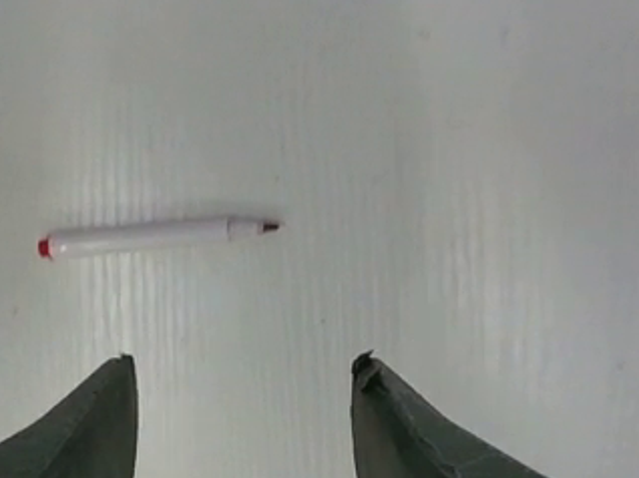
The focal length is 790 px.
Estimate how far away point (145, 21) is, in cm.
27.5
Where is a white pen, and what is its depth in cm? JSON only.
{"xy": [85, 242], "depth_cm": 28.6}
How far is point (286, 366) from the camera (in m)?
0.286
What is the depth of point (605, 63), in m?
0.253
